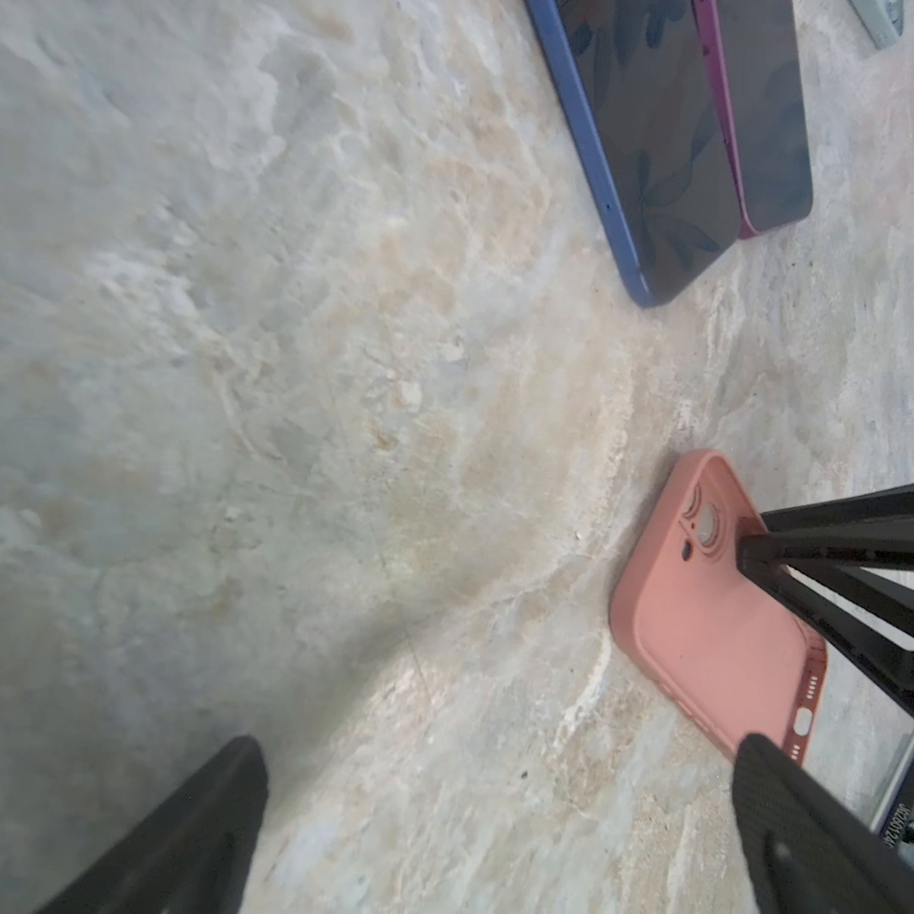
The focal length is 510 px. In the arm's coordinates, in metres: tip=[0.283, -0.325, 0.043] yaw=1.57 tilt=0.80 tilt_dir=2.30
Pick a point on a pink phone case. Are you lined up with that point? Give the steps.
Pink phone case: at (707, 633)
Where the gripper would land if it went straight down: (410, 707)
Error right in the picture ~ 0.128 m
Error up in the picture ~ -0.005 m (measured in the arm's xy plane; from this camera angle, the point appears above the landing spot)
Picture right, in the arm's axes = (cos(yaw), sin(yaw)) = (cos(1.57), sin(1.57)) = (0.001, 1.000)
Picture up, in the arm's axes = (-sin(yaw), cos(yaw)) = (-1.000, 0.001)
Move = error right * picture right + error up * picture up = 0.128 * (0.001, 1.000) + (-0.005) * (-1.000, 0.001) = (0.005, 0.128) m
Target = tip + move = (0.283, -0.325) + (0.005, 0.128) = (0.288, -0.197) m
Distance to move = sqrt(0.005**2 + 0.128**2) = 0.128 m
Lined up (within 0.02 m)? 0.128 >= 0.02, so no
